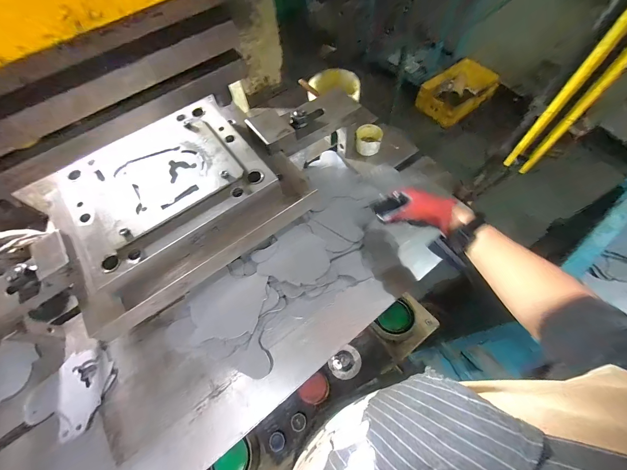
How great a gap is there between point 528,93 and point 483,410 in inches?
96.97

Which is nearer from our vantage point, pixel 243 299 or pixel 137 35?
pixel 137 35

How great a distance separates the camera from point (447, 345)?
88.1 cm

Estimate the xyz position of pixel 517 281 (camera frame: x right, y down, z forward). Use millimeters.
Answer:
(279, 64, 374)

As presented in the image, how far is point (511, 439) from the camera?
0.168 meters

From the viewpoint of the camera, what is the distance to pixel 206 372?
52.6cm

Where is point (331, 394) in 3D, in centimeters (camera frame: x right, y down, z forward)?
(3.6, 32.5, 55.8)

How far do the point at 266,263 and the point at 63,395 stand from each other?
1.467ft

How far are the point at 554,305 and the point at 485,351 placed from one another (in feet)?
1.777

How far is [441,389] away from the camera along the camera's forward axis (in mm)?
224

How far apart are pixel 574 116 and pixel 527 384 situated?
0.523 m

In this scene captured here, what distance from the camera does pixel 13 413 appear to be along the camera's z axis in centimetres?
55.7

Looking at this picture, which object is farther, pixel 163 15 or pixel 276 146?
pixel 276 146

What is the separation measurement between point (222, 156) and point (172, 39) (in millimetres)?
254

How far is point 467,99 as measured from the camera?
77.78 inches

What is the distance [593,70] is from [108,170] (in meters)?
0.840

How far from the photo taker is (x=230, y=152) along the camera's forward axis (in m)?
0.501

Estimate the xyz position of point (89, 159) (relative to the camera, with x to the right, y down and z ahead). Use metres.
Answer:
(-0.438, -0.147, 0.535)

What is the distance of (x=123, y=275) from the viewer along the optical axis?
410 millimetres

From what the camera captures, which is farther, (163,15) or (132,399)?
(132,399)

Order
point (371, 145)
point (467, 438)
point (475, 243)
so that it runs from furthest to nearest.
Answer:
1. point (371, 145)
2. point (475, 243)
3. point (467, 438)

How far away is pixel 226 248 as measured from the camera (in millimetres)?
493

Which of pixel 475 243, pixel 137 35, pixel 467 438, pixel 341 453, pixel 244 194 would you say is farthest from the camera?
pixel 244 194
